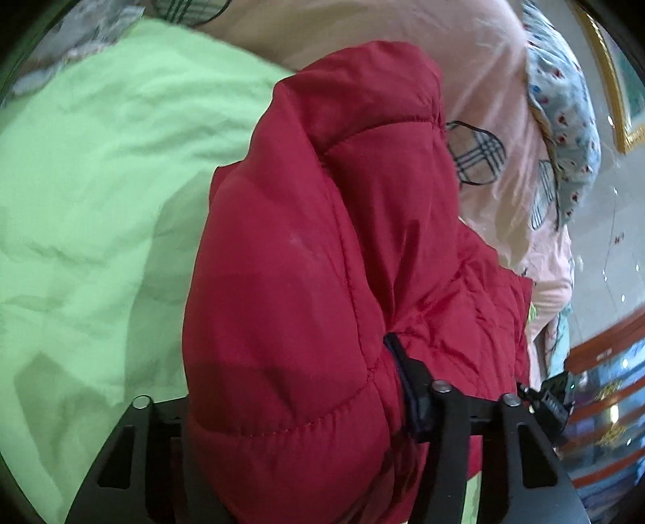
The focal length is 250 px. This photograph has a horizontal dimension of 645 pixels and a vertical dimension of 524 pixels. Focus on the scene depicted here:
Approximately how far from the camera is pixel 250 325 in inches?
2.41

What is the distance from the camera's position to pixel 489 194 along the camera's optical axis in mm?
380

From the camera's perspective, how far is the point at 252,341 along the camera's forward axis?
0.061m

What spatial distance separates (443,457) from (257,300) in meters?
0.063

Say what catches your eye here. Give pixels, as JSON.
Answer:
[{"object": "blue patterned pillow", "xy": [564, 101]}, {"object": "red quilted puffer jacket", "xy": [323, 258]}, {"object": "light green sheet", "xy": [101, 181]}]

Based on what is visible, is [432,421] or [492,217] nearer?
[432,421]

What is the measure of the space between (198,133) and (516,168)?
47.3 centimetres

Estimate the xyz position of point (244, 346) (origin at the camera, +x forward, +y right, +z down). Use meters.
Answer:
(0.060, -0.020, 0.019)

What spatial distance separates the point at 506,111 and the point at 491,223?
0.255 m

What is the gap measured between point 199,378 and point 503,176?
49.4 centimetres

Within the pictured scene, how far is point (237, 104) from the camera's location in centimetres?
19.0

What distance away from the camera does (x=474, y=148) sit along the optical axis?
1.022 ft

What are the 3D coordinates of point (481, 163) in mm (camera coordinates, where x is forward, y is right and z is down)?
(330, 266, -179)

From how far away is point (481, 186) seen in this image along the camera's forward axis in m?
0.372

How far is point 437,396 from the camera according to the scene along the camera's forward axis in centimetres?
6.9

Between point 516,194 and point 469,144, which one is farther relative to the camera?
point 516,194

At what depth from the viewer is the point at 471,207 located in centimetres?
41.9

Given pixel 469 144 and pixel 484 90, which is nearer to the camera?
pixel 484 90
